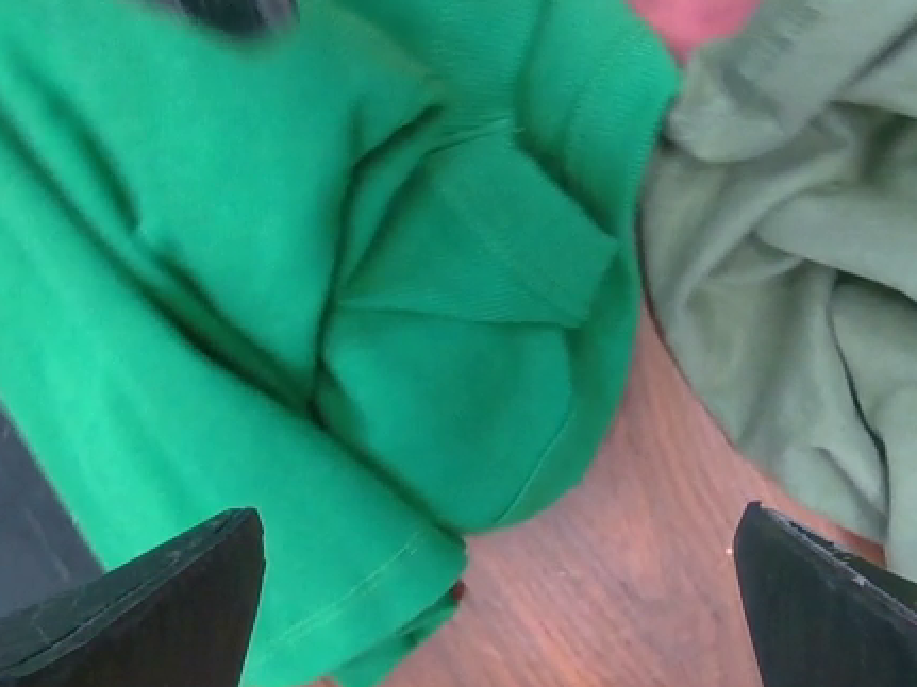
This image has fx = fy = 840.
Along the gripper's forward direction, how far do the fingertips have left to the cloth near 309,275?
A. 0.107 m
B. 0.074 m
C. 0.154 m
B. 0.074 m
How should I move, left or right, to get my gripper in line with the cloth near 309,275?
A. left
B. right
A. left
